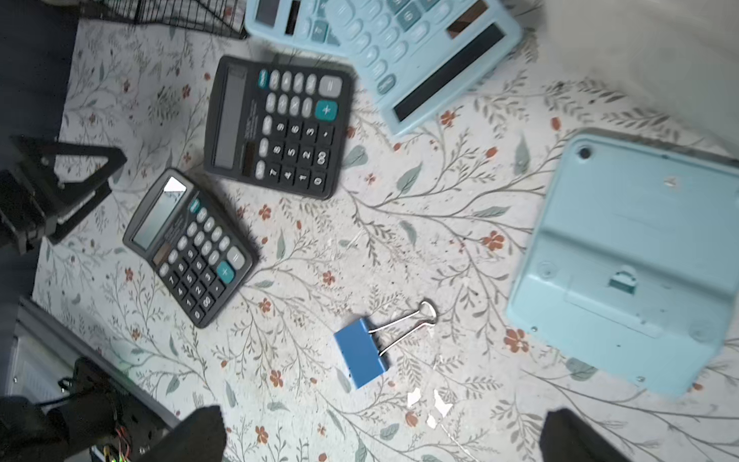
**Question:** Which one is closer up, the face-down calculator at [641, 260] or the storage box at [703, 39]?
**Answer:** The storage box is nearer the lens.

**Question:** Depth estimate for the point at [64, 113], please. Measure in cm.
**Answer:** Somewhere near 58.4 centimetres.

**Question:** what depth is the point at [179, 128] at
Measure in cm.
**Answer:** It's roughly 45.9 centimetres from the lens.

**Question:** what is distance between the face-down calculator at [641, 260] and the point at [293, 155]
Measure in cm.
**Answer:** Straight line: 30.1 centimetres.

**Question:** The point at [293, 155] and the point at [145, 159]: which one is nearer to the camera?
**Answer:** The nearer one is the point at [293, 155].

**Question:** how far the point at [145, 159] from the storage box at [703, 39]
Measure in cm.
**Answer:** Looks like 57.0 centimetres.

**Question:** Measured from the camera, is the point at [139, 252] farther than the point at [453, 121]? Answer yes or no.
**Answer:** Yes

